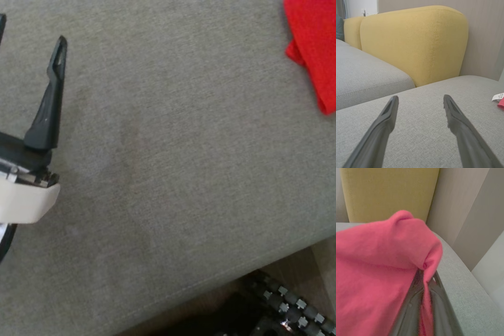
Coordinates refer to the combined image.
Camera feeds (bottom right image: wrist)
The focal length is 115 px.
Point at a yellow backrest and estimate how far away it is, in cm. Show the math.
Pixel: (387, 191)
Edges: (344, 195), (433, 195)
Apparent size = 433 - 344 = 89 px
Real size ≈ 30.5 cm
Distance from the camera = focal length × real size / apparent size = 115 × 30.5 / 89 = 39.4 cm
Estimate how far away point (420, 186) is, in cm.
39.1
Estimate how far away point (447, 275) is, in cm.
25.1
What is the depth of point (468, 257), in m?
0.521
